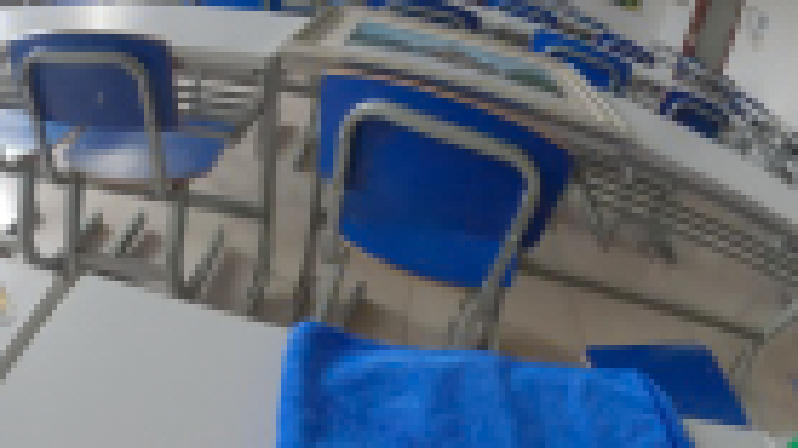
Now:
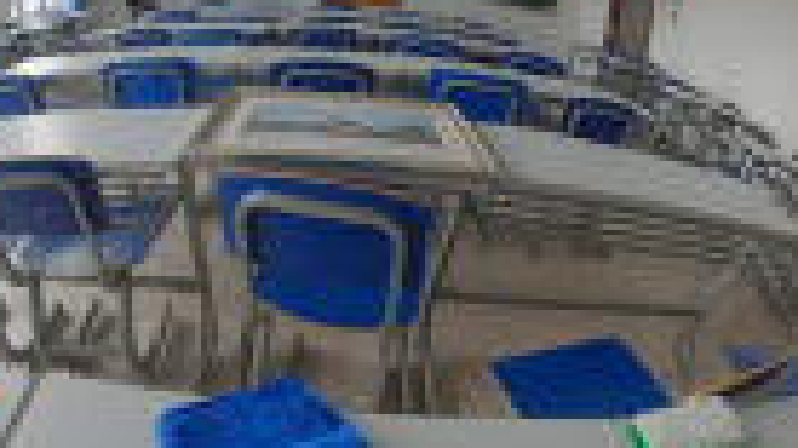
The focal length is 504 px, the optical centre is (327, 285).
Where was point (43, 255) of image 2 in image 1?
[91, 153]
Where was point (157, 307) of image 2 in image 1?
[210, 232]
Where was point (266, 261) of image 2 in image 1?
[365, 187]
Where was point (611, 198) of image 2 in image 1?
[729, 192]
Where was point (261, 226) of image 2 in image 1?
[366, 146]
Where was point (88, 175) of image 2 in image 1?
[164, 60]
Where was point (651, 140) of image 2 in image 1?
hidden
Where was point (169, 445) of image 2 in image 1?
[281, 408]
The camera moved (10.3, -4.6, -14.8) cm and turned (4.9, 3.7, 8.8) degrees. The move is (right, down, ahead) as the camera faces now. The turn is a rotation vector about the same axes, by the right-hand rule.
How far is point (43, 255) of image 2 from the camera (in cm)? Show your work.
Same point in image 1: (91, 153)
Lens distortion: too large to triangulate
Estimated depth: about 120.1 cm
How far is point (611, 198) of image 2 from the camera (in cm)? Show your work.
Same point in image 1: (729, 192)
Lens distortion: too large to triangulate
Estimated depth: about 96.8 cm
